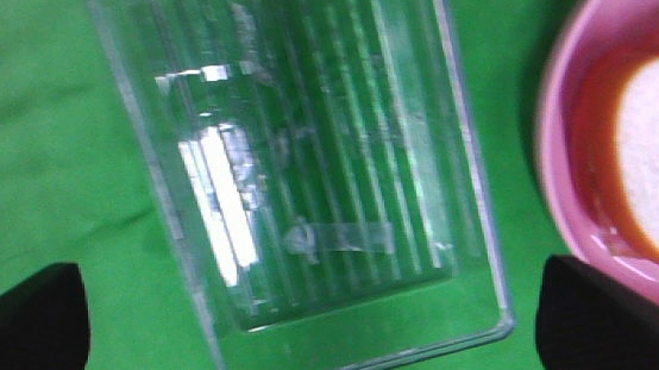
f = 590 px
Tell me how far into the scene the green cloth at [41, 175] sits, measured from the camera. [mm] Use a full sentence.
From the look of it, the green cloth is 277 mm from the camera.
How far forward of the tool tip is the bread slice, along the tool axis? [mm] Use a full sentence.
The bread slice lies ahead of the gripper tips, along the gripper axis, by 128 mm.
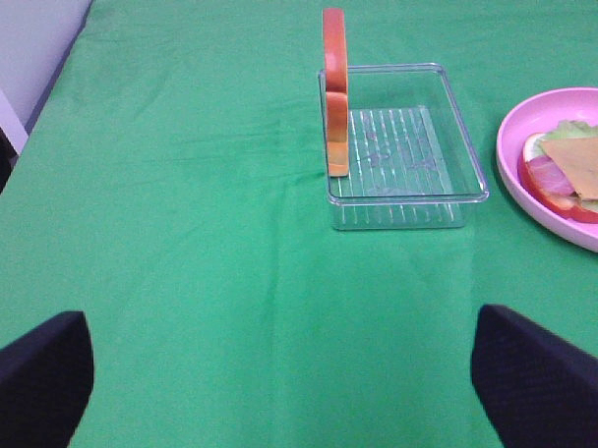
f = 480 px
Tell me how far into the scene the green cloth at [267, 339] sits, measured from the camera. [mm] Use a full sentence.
From the look of it, the green cloth is 383 mm from the camera.
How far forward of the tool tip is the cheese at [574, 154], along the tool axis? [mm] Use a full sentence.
The cheese at [574, 154] lies ahead of the gripper tips, along the gripper axis, by 333 mm.
